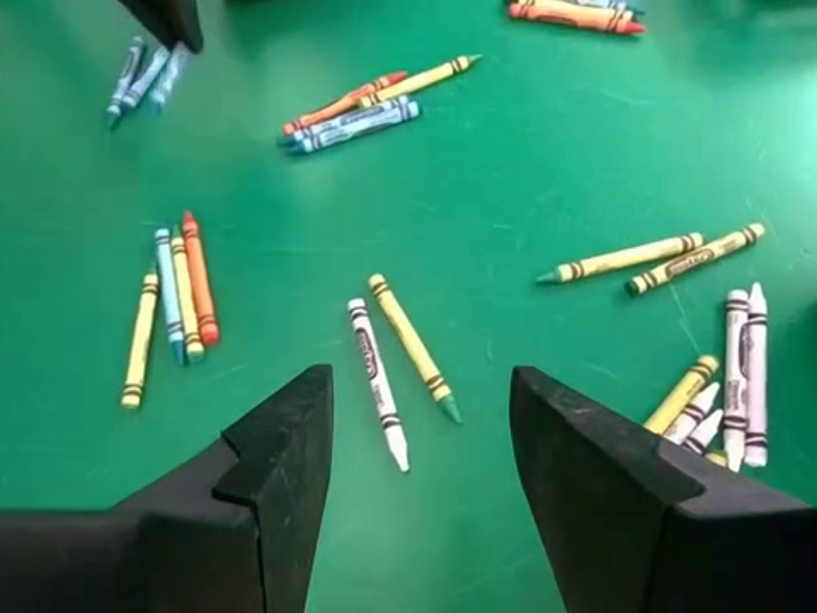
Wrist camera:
1. If the robot finishes with the yellow crayon at pixel (734,240) and moves on to the yellow-green crayon at pixel (148,300), is its sideways motion in the image to the right or left?
Left
2. For someone opposite the camera, to bring the yellow crayon at pixel (734,240) closer to the yellow-green crayon at pixel (148,300), should I say move it to your right or left?
Right
